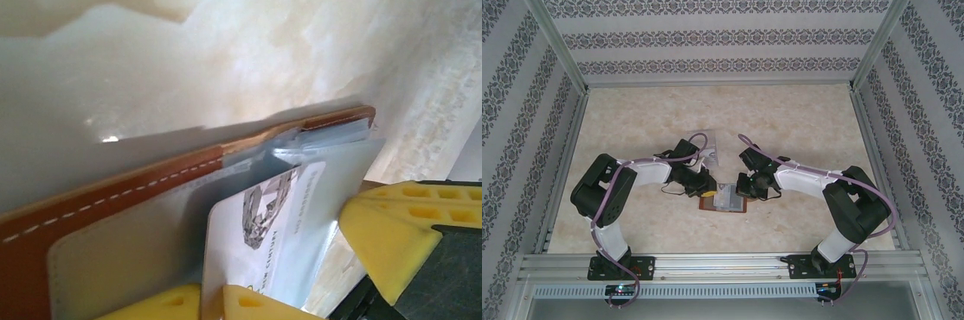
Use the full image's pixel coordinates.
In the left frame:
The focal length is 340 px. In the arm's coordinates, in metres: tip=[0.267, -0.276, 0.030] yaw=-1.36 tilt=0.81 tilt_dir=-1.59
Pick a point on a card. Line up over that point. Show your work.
Card: pixel (275, 226)
Where the gripper would land: (188, 280)
Error right in the image ≈ 0.030 m
Error up in the image ≈ 0.006 m
Image right, in the arm's axes = (cos(yaw), sin(yaw)) = (cos(-1.36), sin(-1.36)) = (0.209, -0.978)
Image up, in the arm's axes = (-sin(yaw), cos(yaw)) = (0.978, 0.209)
Move = error right × image right + error up × image up = 0.030 × (0.209, -0.978) + 0.006 × (0.978, 0.209) = (0.012, -0.028) m
Target = tip + move = (0.267, -0.276) + (0.012, -0.028) = (0.279, -0.304) m
Length of the move = √(0.012² + (-0.028)²) = 0.030 m
Lined up before the move (within 0.02 m)? 0.030 ≥ 0.02, so no
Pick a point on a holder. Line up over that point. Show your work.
Holder: pixel (8, 295)
Where the gripper would land: (188, 280)
Error right in the image ≈ -0.039 m
Error up in the image ≈ 0.031 m, after correcting for the viewing angle (in raw pixels, the point is below the landing spot)
Image right, in the arm's axes = (cos(yaw), sin(yaw)) = (cos(-1.36), sin(-1.36)) = (0.209, -0.978)
Image up, in the arm's axes = (-sin(yaw), cos(yaw)) = (0.978, 0.209)
Move = error right × image right + error up × image up = -0.039 × (0.209, -0.978) + 0.031 × (0.978, 0.209) = (0.022, 0.045) m
Target = tip + move = (0.267, -0.276) + (0.022, 0.045) = (0.289, -0.231) m
Length of the move = √(0.022² + 0.045²) = 0.050 m
Lined up before the move (within 0.02 m)? 0.050 ≥ 0.02, so no
